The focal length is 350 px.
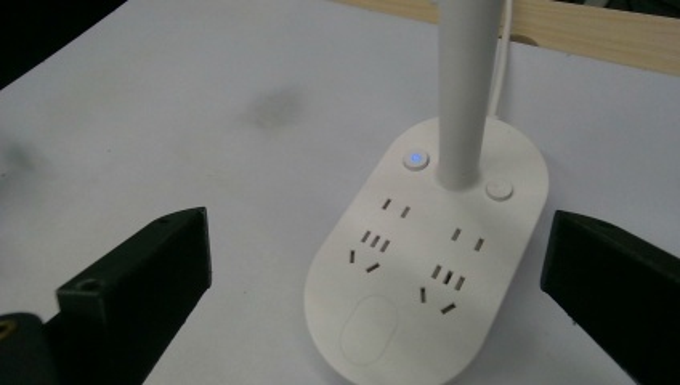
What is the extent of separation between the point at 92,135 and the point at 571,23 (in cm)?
47.8

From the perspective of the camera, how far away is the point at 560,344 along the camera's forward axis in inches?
6.89

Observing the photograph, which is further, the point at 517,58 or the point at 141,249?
the point at 517,58

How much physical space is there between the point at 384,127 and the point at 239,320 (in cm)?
17.6

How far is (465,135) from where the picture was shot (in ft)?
0.540

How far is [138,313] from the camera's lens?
0.064 metres

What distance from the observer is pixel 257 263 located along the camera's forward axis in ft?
0.802

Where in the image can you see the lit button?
(414,159)

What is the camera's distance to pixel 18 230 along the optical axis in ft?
1.067

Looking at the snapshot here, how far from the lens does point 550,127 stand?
9.50 inches

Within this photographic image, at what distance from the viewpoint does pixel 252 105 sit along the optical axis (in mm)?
336

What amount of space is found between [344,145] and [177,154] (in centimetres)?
16.2

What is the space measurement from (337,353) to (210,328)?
3.97 inches

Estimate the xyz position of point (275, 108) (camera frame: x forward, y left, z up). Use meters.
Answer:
(0.324, 0.060, 0.078)

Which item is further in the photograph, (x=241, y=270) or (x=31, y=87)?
(x=31, y=87)

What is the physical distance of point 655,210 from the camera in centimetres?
19.7

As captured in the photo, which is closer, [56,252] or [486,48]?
[486,48]

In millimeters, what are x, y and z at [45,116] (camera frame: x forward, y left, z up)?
(421, 358, 92)
